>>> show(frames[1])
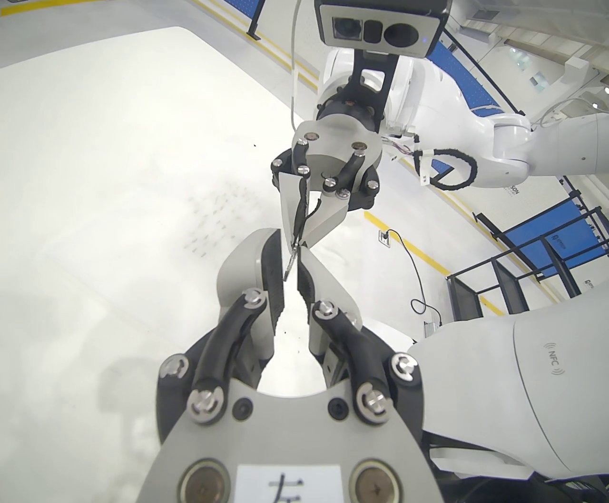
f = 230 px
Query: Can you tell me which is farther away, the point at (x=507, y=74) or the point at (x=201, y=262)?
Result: the point at (x=507, y=74)
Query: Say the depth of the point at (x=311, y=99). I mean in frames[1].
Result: 7.9 ft
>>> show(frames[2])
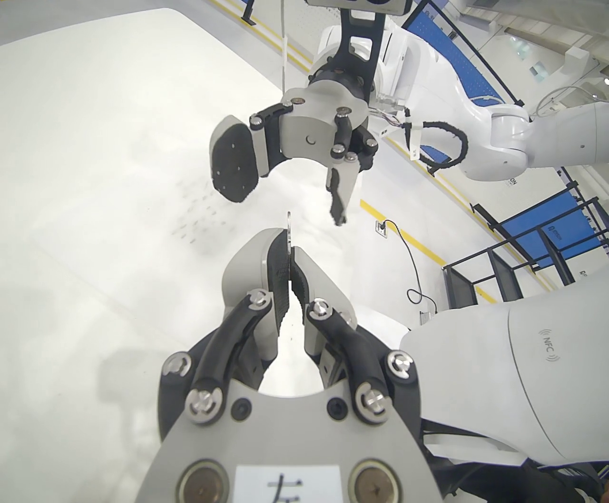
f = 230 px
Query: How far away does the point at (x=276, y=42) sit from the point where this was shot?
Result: 8.1 ft
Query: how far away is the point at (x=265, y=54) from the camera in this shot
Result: 7.2 ft
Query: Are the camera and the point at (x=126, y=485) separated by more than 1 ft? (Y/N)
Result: N
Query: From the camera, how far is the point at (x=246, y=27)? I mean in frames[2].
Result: 7.4 ft
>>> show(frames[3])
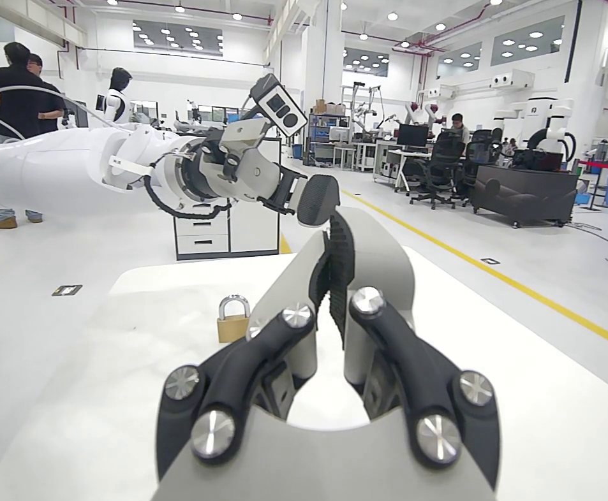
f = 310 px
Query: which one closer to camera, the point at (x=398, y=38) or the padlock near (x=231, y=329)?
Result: the padlock near (x=231, y=329)
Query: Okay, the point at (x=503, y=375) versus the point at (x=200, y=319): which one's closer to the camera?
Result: the point at (x=503, y=375)
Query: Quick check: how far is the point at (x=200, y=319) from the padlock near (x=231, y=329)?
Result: 0.3 ft
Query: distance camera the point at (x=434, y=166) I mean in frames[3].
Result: 14.6 ft
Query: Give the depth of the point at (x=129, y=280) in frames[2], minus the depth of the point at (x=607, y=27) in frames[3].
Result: -13.2 ft
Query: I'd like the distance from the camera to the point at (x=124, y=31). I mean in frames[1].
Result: 4.5 ft
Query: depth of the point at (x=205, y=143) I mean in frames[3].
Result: 1.0 ft
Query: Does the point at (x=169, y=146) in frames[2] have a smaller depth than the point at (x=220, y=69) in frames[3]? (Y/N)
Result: Y
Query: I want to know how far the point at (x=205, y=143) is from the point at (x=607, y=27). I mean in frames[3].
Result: 24.6 ft
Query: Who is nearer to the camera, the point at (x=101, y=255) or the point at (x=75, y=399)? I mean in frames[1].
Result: the point at (x=75, y=399)
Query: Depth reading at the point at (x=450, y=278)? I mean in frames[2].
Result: 6.6 ft
